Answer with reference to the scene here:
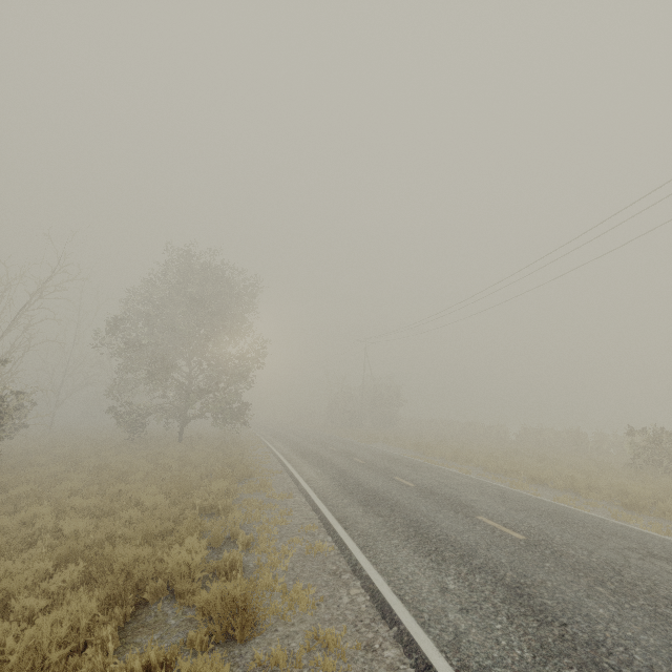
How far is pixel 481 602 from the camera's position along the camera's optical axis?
196 inches

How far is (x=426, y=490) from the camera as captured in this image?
1128 centimetres

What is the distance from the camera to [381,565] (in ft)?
20.4

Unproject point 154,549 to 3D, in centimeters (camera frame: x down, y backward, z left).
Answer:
(446, -702, 378)

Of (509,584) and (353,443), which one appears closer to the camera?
(509,584)

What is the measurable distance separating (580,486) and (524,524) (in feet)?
19.6

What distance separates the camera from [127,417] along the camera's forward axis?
22.8 metres

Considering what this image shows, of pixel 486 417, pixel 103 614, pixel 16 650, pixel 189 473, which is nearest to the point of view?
pixel 16 650

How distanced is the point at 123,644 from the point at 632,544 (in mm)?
9545

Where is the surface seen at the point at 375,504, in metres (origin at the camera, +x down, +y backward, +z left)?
(4.93, -9.82, -1.15)

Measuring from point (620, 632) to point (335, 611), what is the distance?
3.73 metres

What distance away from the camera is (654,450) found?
15711 mm

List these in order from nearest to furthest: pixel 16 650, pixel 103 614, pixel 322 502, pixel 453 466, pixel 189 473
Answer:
1. pixel 16 650
2. pixel 103 614
3. pixel 322 502
4. pixel 189 473
5. pixel 453 466

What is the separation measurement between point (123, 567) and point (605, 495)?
14.4 meters

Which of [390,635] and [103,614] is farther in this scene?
[103,614]

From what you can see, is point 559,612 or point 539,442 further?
point 539,442

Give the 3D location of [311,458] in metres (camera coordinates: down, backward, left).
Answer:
(6.64, -18.25, 1.34)

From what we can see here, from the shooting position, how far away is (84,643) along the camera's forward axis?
4.48 meters

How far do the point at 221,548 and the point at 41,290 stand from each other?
55.1 ft

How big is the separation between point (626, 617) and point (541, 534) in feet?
10.1

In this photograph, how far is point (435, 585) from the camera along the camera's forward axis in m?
5.47
